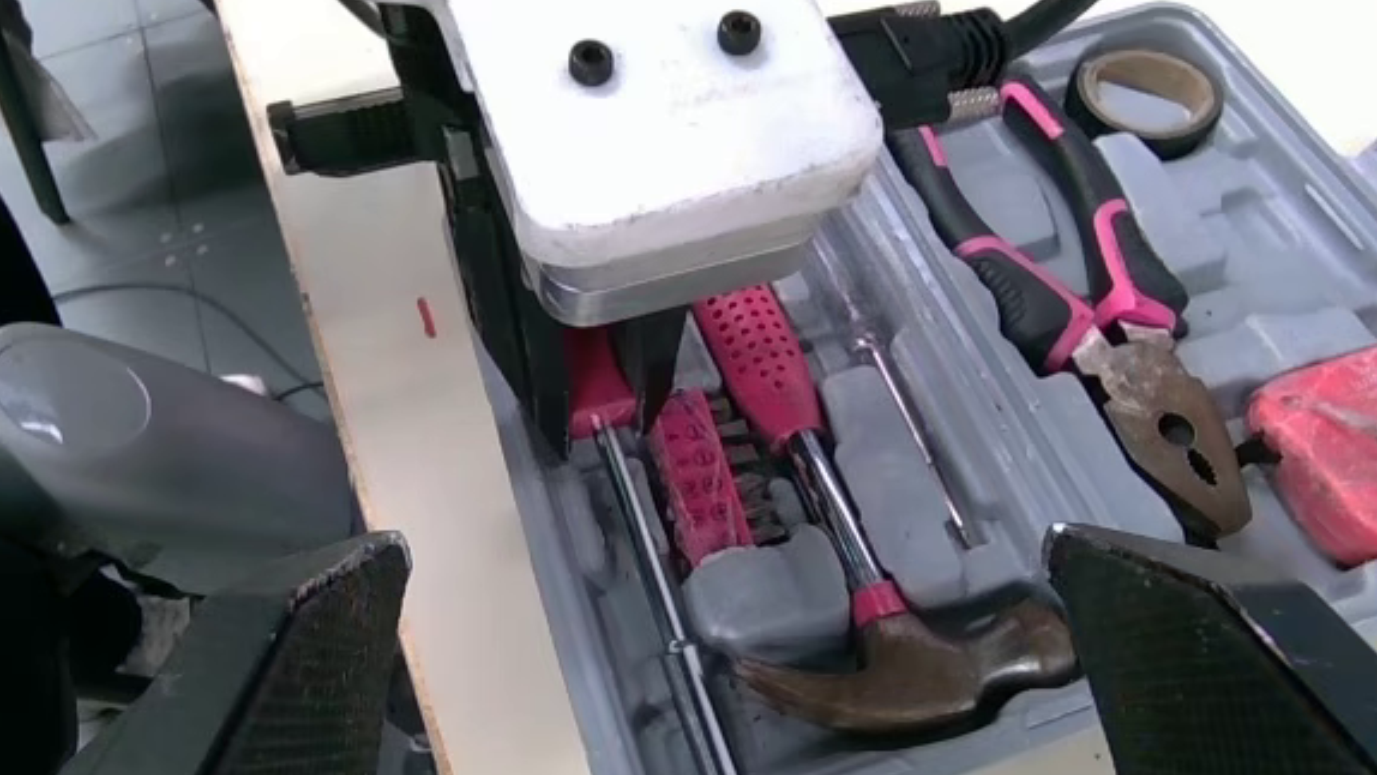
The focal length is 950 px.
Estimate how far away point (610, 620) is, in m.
0.225
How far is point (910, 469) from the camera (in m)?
0.232
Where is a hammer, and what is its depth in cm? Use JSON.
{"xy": [919, 680], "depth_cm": 20.5}
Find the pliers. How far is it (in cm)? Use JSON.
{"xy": [1116, 337], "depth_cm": 24.7}
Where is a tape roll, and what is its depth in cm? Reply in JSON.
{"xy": [1150, 73], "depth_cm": 29.2}
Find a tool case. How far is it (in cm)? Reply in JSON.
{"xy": [1287, 241], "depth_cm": 25.9}
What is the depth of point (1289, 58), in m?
0.303
